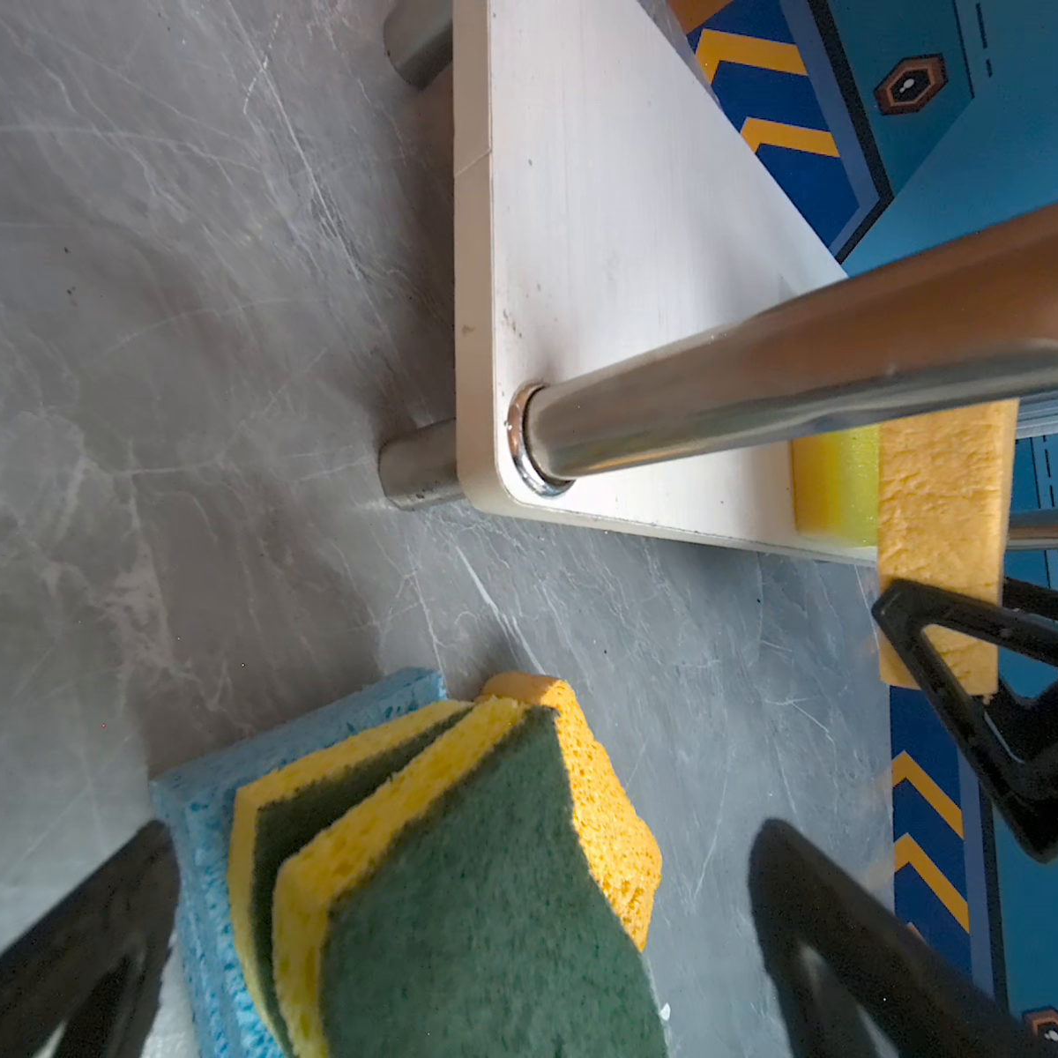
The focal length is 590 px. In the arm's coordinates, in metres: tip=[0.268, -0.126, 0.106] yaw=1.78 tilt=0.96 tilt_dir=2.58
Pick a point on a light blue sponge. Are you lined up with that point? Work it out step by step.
Light blue sponge: pixel (191, 791)
Spot straight below the gripper: (369, 825)
Error right in the picture ≈ -0.014 m
Error up in the picture ≈ 0.000 m
Picture right, in the arm's axes = (cos(yaw), sin(yaw)) = (cos(1.78), sin(1.78)) = (-0.208, 0.978)
Picture up, in the arm's axes = (-sin(yaw), cos(yaw)) = (-0.978, -0.208)
Move = error right × picture right + error up × picture up = -0.014 × (-0.208, 0.978) + 0.000 × (-0.978, -0.208) = (0.003, -0.014) m
New position = tip + move = (0.268, -0.126) + (0.003, -0.014) = (0.271, -0.140) m
Length of the move = √(0.003² + (-0.014)²) = 0.014 m
Lined up (within 0.02 m)? 0.014 < 0.02, so yes
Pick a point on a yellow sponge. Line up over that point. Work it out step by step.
Yellow sponge: pixel (943, 509)
Spot straight below the gripper: (369, 825)
Error right in the picture ≈ 0.170 m
Error up in the picture ≈ 0.068 m
Picture right, in the arm's axes = (cos(yaw), sin(yaw)) = (cos(1.78), sin(1.78)) = (-0.208, 0.978)
Picture up, in the arm's axes = (-sin(yaw), cos(yaw)) = (-0.978, -0.208)
Move = error right × picture right + error up × picture up = 0.170 × (-0.208, 0.978) + 0.068 × (-0.978, -0.208) = (-0.102, 0.152) m
New position = tip + move = (0.268, -0.126) + (-0.102, 0.152) = (0.166, 0.026) m
Length of the move = √((-0.102)² + 0.152²) = 0.183 m
Lined up before the move (within 0.02 m)? 0.183 ≥ 0.02, so no
